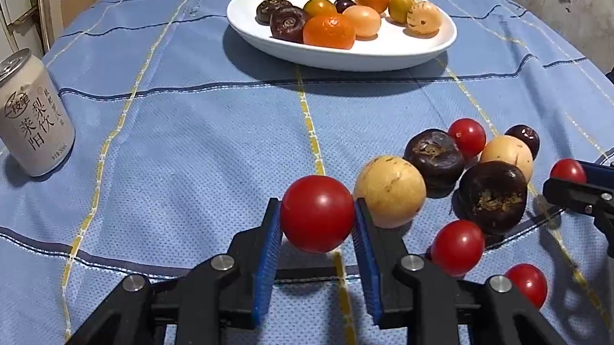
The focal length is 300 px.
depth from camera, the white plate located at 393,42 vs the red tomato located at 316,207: farther
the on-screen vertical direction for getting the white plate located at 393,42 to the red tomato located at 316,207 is down
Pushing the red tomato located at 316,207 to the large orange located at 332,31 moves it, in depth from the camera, farther
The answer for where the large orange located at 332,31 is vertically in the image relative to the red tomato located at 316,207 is up.
